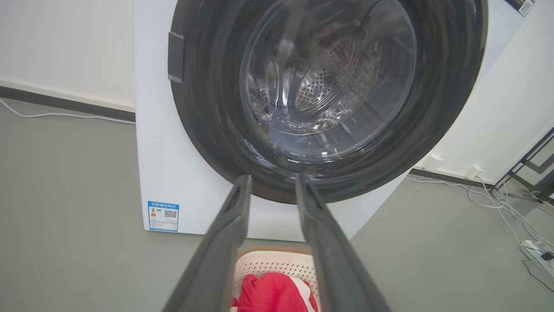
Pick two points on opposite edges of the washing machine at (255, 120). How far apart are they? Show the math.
Actual span ≈ 53.9 cm
Endpoints: (136, 120), (454, 120)
Span in pixels = 454 - 136 = 318 px
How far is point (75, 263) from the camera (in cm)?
42.5
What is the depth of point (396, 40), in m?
0.321
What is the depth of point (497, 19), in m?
0.313
